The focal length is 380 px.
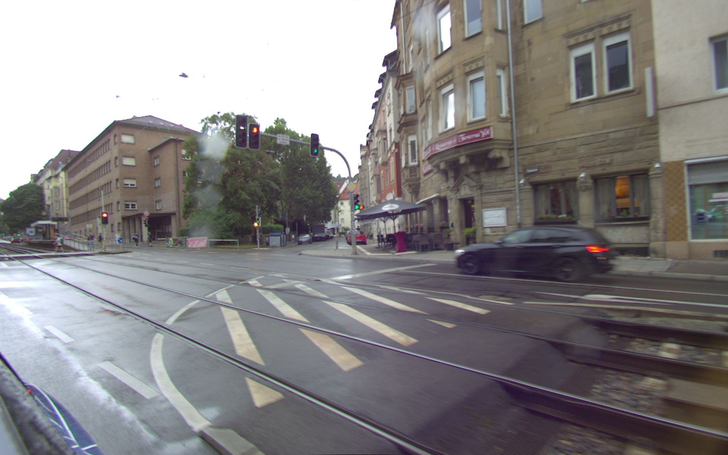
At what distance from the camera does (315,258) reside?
20.6 metres

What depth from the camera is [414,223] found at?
93.6 ft

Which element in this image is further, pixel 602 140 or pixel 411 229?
pixel 411 229

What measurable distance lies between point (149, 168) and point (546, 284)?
64211mm

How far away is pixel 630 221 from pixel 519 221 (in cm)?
367

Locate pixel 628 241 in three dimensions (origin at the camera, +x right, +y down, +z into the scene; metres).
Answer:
(6.28, 0.35, 8.80)

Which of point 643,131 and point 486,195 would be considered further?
point 486,195

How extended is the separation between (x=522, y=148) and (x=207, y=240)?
31577mm

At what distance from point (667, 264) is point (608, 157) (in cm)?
405

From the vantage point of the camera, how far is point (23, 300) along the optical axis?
29.6ft

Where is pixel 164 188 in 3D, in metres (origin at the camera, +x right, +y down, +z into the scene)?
(-29.20, -5.53, 56.89)

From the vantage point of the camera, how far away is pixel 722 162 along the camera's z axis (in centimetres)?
1140

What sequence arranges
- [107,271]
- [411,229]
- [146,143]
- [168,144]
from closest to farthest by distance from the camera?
[107,271] → [411,229] → [168,144] → [146,143]

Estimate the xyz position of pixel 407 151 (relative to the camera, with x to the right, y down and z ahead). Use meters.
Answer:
(3.44, -5.08, 26.27)

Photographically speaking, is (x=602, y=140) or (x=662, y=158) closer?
(x=662, y=158)

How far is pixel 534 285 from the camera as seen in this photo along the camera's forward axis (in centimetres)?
899

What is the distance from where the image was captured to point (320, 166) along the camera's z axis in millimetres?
72093

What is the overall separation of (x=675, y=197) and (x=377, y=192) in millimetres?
40502

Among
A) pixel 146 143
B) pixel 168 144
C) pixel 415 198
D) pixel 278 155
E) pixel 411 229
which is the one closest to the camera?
pixel 415 198

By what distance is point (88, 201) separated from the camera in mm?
71858

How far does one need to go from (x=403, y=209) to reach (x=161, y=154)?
50.2m

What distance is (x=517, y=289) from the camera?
870cm

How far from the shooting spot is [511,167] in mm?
15683
